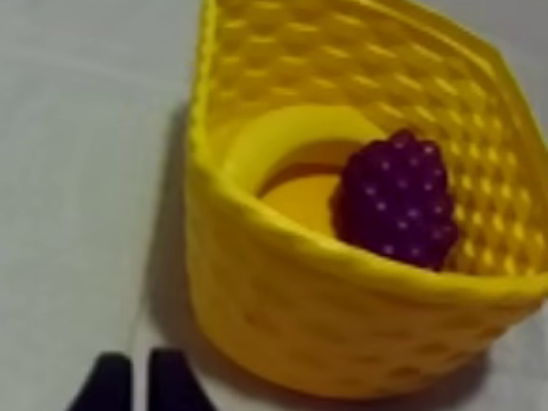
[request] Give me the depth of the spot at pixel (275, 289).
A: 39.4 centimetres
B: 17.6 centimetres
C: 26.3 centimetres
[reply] C: 26.3 centimetres
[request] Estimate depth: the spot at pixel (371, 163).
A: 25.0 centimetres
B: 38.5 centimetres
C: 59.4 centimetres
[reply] B: 38.5 centimetres
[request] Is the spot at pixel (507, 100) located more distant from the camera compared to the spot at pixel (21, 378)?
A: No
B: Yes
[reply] B: Yes
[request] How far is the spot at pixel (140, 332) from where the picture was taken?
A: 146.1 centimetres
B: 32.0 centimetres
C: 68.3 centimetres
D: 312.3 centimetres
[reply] B: 32.0 centimetres
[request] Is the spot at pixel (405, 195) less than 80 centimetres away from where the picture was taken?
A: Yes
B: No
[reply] A: Yes
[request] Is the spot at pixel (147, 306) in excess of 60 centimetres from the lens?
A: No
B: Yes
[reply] A: No
